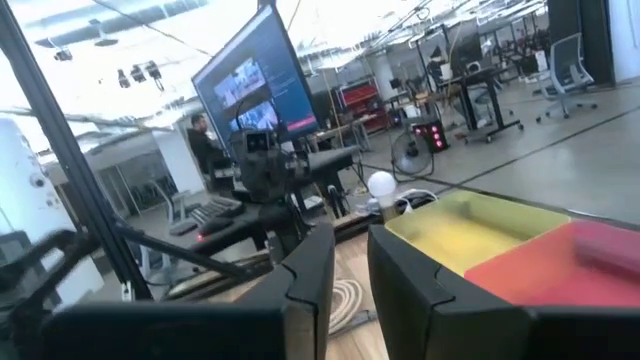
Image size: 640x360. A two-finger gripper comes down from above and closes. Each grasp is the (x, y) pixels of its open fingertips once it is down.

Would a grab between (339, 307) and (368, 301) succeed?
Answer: Yes

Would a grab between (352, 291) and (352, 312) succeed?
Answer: No

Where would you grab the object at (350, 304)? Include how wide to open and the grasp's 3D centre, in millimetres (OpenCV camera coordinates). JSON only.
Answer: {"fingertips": [[335, 304], [369, 299]], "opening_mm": 59, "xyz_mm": [50, 193, 532]}

